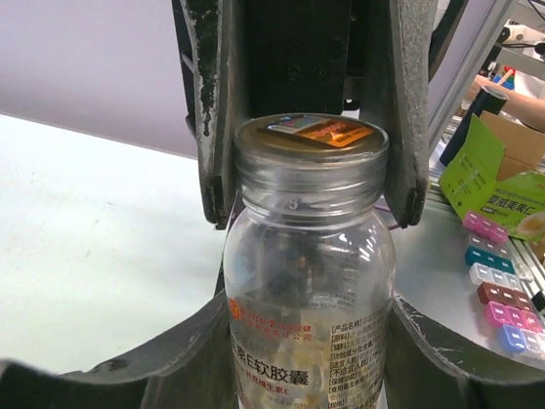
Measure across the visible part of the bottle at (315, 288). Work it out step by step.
True span ≈ 4.7 cm
Edge pixels: (226, 288), (391, 288)
Apparent span = 391 - 226 = 165 px
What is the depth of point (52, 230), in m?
0.489
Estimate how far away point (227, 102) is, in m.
0.091
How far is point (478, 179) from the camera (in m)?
0.788
